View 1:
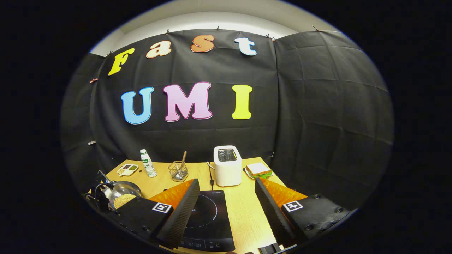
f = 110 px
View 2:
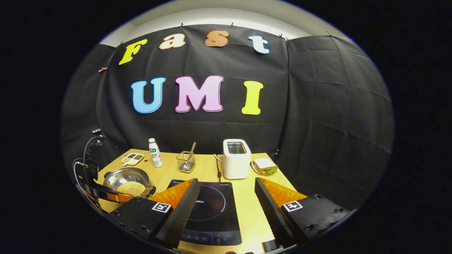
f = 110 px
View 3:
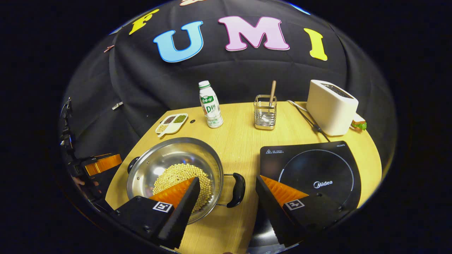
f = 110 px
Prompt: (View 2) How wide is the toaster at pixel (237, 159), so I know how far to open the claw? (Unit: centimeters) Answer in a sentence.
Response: I'd estimate 13.0 centimetres.

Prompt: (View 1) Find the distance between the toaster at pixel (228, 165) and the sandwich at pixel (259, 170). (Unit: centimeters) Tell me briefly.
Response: Straight line: 20.9 centimetres.

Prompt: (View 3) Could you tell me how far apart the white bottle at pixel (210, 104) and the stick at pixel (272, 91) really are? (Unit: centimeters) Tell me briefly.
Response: About 24.7 centimetres.

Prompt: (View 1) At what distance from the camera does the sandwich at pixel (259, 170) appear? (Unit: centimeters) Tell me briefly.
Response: About 56.6 centimetres.

